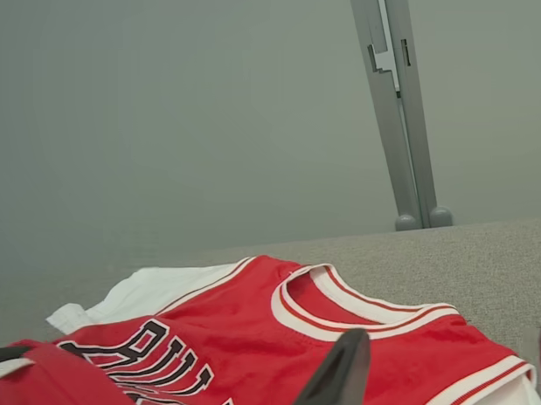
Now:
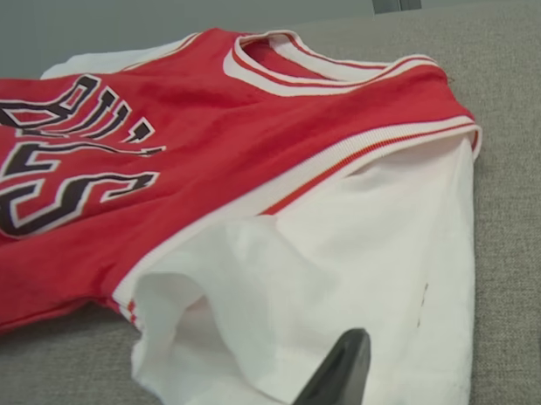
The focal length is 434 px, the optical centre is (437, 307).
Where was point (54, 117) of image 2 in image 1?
[125, 359]
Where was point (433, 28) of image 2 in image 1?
[448, 262]
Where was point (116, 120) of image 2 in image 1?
[184, 365]
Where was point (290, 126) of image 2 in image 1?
hidden
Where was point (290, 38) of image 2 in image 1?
[327, 270]
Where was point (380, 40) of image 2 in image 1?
[403, 274]
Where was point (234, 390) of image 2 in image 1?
out of view
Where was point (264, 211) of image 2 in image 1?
out of view
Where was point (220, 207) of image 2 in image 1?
out of view
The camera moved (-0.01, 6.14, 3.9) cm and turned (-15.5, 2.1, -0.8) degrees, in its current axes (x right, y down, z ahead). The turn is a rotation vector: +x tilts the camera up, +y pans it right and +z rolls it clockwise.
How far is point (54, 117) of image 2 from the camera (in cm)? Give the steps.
In image 1: (125, 359)
Lens distortion: too large to triangulate
Depth: about 22.9 cm
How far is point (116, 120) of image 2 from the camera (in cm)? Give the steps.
In image 1: (184, 365)
Lens distortion: too large to triangulate
Depth: about 22.2 cm
